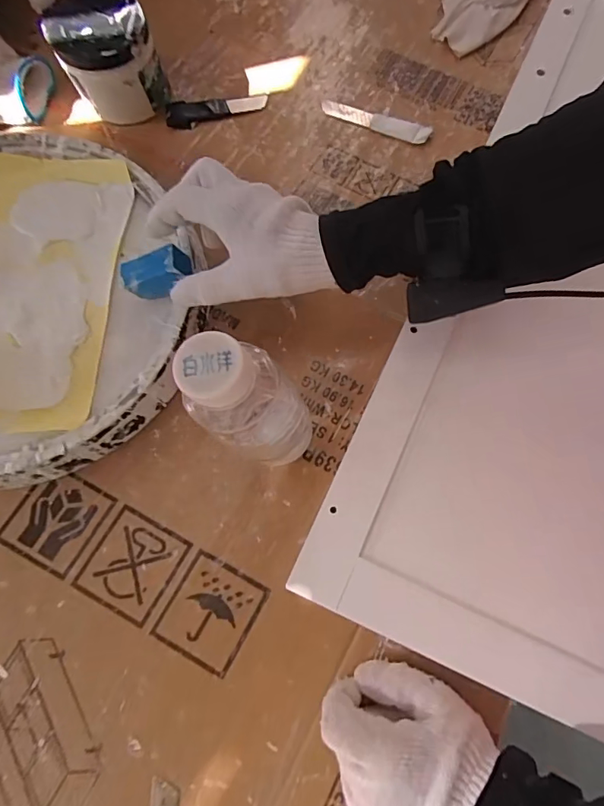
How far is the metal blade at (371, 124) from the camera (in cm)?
49.2
